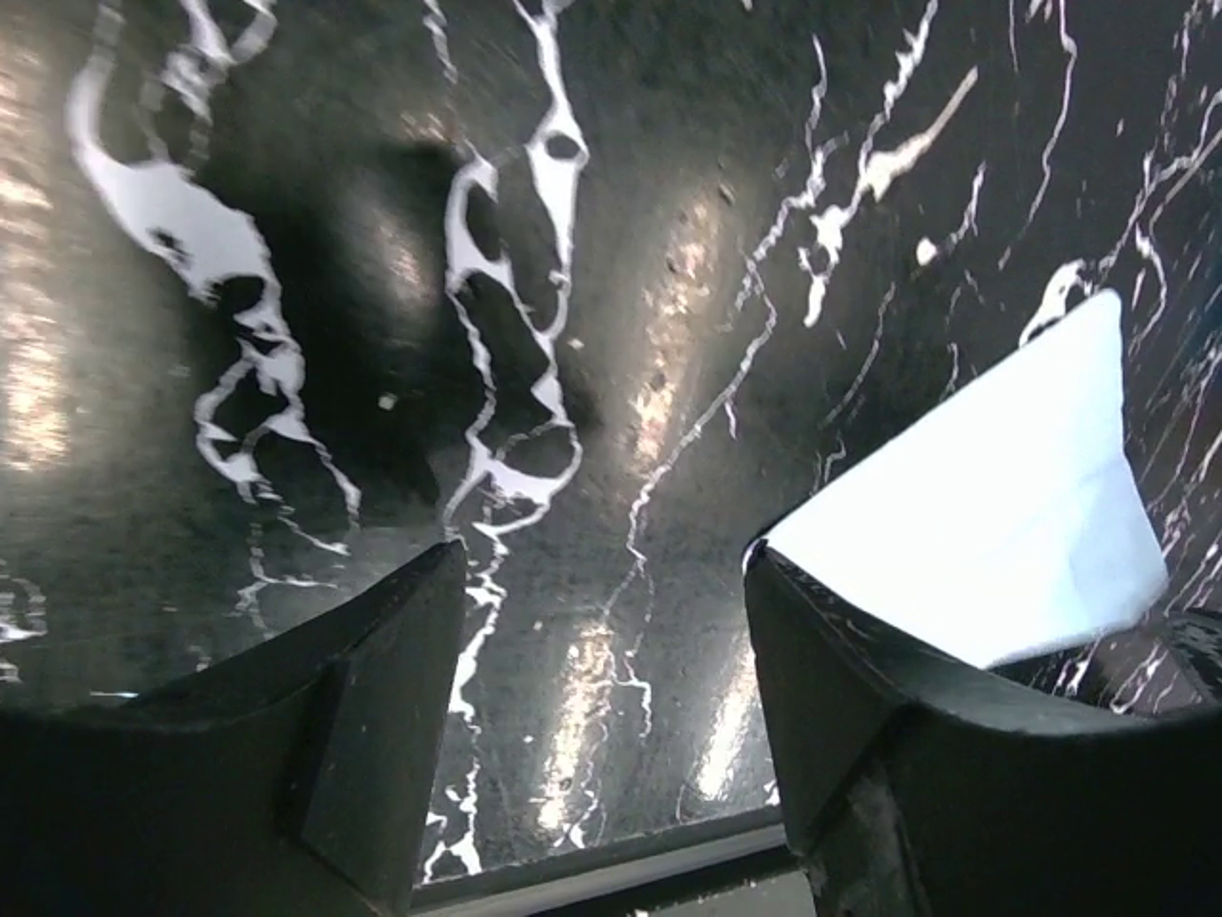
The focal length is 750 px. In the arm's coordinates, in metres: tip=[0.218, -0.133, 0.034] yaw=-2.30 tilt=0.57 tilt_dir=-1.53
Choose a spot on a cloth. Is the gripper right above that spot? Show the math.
Cloth: at (993, 516)
Where the gripper would land: (559, 503)
Gap right in the picture ≈ 0.151 m
Gap up in the picture ≈ -0.040 m
Picture right, in the arm's axes = (cos(yaw), sin(yaw)) = (cos(-2.30), sin(-2.30)) = (-0.666, -0.746)
Picture up, in the arm's axes = (-sin(yaw), cos(yaw)) = (0.746, -0.666)
Move = gap right · picture right + gap up · picture up = 0.151 · (-0.666, -0.746) + (-0.040) · (0.746, -0.666) = (-0.130, -0.086) m
Target = tip + move = (0.218, -0.133) + (-0.130, -0.086) = (0.088, -0.219) m
Length of the move = √((-0.130)² + (-0.086)²) = 0.156 m
Lined up (within 0.02 m)? 0.156 ≥ 0.02, so no
